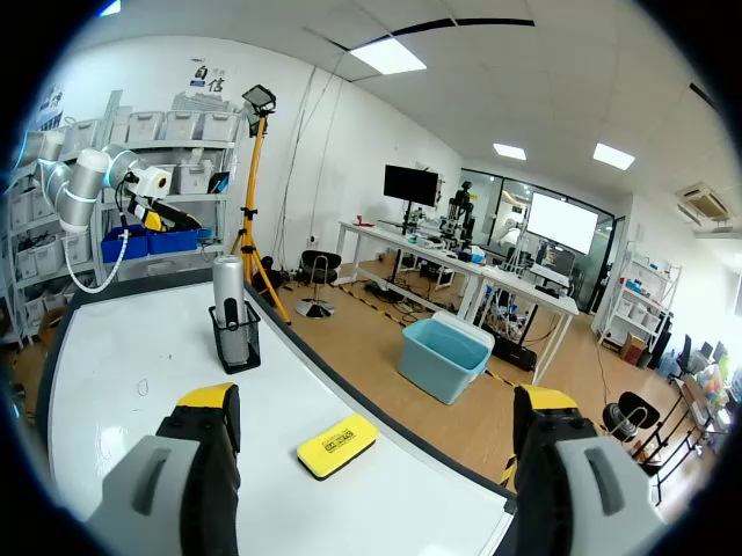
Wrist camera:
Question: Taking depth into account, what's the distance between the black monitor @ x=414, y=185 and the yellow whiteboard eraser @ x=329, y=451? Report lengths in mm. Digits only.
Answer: 2447

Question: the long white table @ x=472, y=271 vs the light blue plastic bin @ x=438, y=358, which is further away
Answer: long white table

